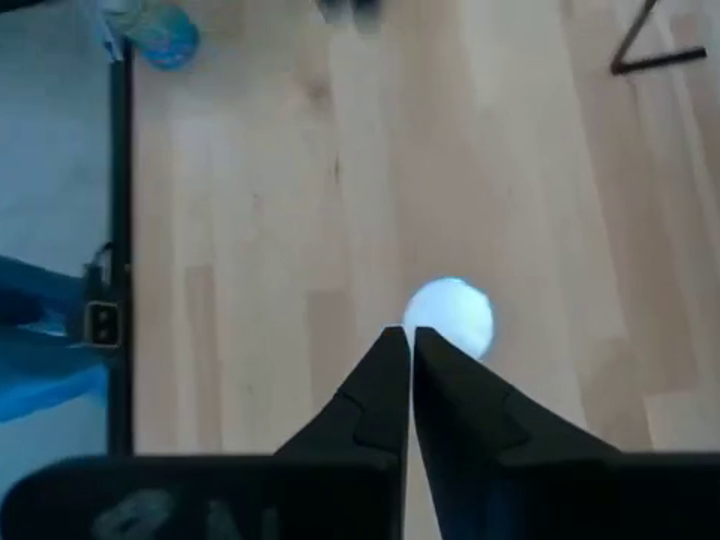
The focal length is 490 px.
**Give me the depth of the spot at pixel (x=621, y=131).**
about 0.45 metres

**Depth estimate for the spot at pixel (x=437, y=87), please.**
about 0.49 metres

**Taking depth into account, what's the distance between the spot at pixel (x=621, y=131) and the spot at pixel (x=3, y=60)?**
about 2.11 metres

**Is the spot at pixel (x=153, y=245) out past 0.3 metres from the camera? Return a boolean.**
true

